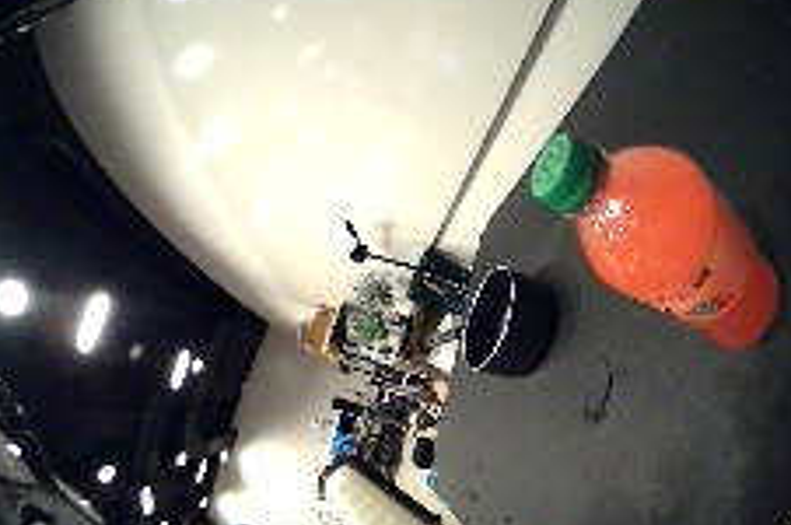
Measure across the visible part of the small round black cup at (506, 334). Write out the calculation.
True size: about 16.0 cm
Endpoints: (494, 372), (525, 279)
Apparent size = sqrt((525 - 494)^2 + (372 - 279)^2) = 98 px
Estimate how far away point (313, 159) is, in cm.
102.0
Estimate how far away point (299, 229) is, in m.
1.608
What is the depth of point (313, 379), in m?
6.487
